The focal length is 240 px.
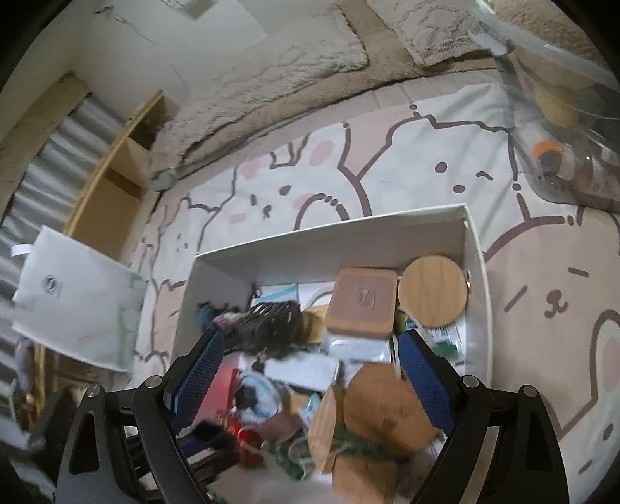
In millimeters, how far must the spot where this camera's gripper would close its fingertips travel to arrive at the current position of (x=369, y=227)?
97

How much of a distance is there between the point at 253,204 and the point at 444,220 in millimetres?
375

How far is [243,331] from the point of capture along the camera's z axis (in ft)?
0.869

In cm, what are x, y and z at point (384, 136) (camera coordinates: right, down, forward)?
(11.9, -21.3, 33.8)

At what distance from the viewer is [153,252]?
0.615 metres

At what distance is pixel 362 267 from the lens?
0.250 m

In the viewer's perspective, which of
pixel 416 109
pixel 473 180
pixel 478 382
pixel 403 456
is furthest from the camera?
pixel 416 109

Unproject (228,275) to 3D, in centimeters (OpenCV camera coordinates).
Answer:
(-12.1, 1.2, 33.0)

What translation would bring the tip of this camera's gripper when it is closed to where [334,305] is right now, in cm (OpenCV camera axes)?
(2.0, 0.1, 9.9)

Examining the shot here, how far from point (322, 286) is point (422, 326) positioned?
0.136 meters

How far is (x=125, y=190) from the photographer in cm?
84.6

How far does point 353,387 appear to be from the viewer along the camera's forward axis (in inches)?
8.21

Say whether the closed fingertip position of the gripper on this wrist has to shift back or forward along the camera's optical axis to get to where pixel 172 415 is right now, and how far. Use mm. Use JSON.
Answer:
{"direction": "back", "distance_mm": 70}

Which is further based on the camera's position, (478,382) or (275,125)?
(275,125)

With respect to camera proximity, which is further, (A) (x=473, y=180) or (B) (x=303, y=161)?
(B) (x=303, y=161)

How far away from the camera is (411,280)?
206 millimetres

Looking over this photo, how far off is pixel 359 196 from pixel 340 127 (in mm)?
174

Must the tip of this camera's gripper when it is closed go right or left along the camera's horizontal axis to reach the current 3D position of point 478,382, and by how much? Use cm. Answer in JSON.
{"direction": "right", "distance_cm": 6.2}

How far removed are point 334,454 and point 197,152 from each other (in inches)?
30.83

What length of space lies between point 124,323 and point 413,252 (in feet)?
2.120

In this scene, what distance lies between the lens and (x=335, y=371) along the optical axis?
0.230m

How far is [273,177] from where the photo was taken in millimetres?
443

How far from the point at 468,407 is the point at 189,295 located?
305 mm

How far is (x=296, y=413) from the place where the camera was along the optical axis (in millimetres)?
237

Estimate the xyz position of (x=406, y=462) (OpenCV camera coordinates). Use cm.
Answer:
(9.0, 18.7, 15.8)

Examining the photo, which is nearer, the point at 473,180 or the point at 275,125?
the point at 473,180

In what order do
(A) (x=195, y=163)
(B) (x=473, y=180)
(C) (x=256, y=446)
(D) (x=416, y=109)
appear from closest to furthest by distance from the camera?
(C) (x=256, y=446) < (B) (x=473, y=180) < (D) (x=416, y=109) < (A) (x=195, y=163)
